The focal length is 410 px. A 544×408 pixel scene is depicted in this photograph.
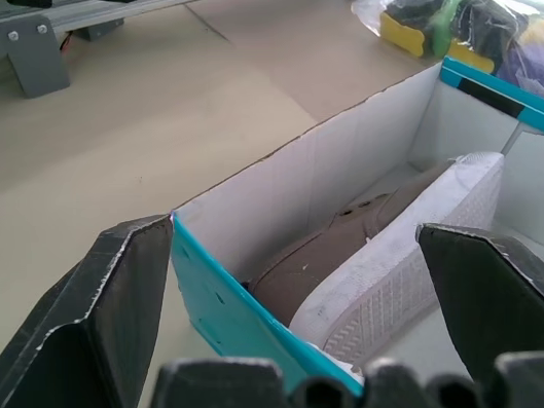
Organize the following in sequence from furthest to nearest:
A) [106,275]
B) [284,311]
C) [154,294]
[284,311] > [154,294] > [106,275]

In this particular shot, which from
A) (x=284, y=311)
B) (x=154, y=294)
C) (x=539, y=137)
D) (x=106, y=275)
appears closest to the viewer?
(x=106, y=275)

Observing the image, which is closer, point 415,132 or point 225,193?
point 225,193

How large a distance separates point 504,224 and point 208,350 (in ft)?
0.758

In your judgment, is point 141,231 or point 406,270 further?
point 406,270

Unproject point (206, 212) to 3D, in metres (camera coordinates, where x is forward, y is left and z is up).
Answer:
(0.189, 0.030, -0.004)

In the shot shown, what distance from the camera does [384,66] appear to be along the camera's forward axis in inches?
18.76

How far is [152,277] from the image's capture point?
85 mm

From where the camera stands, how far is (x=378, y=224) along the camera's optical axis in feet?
0.693

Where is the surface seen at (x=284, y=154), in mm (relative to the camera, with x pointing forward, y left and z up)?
(213, -6, 26)

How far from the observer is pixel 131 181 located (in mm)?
307

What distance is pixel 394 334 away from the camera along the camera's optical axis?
0.707ft

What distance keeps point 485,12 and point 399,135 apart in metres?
0.226

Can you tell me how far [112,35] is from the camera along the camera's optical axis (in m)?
0.471

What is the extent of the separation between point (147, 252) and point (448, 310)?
0.066 m

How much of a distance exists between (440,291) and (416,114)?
240mm

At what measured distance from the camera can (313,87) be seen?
430mm

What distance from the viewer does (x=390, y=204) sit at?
22.5cm

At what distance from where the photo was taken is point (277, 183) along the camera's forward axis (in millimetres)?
221

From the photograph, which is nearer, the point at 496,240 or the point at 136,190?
the point at 496,240

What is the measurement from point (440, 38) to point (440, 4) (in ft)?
0.122

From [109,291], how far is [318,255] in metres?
0.152

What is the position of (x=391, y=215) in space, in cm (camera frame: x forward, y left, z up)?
(21.4, -6.2, -0.6)
